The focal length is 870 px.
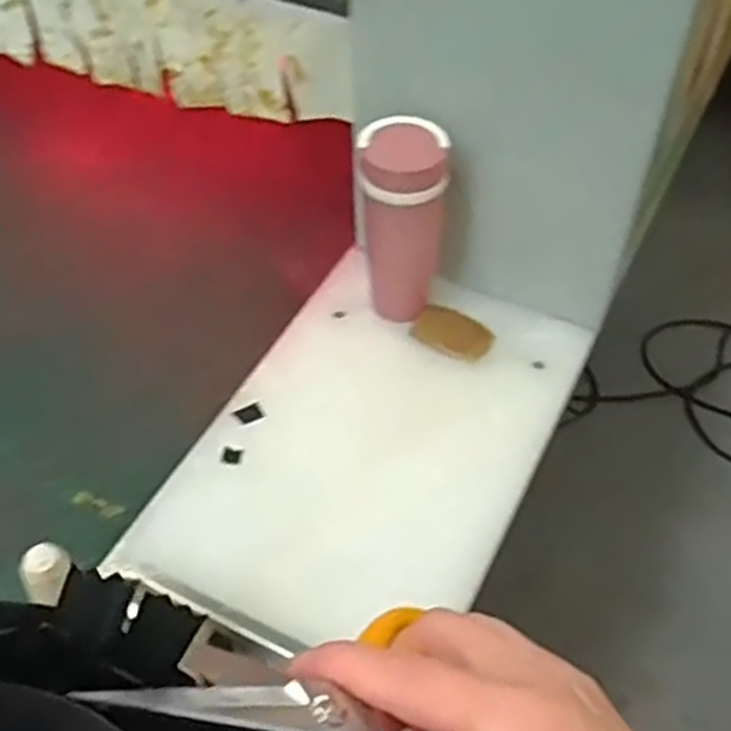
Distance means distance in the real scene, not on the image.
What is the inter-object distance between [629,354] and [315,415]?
140.5 cm

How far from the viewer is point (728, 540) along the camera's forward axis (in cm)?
150.0

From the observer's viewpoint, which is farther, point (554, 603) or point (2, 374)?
point (554, 603)

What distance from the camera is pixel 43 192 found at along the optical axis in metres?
1.00

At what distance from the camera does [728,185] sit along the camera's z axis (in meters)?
2.06

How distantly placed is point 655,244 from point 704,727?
1.07 meters

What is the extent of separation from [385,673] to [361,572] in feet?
1.29

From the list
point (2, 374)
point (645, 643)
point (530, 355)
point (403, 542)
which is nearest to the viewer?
point (403, 542)

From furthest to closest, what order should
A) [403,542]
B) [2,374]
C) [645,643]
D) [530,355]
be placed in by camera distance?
[645,643], [2,374], [530,355], [403,542]

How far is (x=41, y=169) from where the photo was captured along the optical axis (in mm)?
998

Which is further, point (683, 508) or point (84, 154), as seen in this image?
point (683, 508)

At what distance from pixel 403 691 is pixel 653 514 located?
1.35m

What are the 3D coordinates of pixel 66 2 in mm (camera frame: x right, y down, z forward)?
(-274, -333, 811)

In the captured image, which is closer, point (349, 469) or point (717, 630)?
point (349, 469)

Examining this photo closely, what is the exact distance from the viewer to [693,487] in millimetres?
1534

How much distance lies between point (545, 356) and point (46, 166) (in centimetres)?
61.4

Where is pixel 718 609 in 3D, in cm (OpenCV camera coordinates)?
(59.3, 40.9, 142.7)

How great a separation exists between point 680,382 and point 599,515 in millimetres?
421

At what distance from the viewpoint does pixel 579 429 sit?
159.2 centimetres

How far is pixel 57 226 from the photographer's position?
1.00m

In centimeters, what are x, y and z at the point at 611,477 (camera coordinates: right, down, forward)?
(44.0, 20.1, 153.5)

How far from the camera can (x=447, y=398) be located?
2.321 feet

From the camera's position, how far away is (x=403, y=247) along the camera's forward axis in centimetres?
71.7
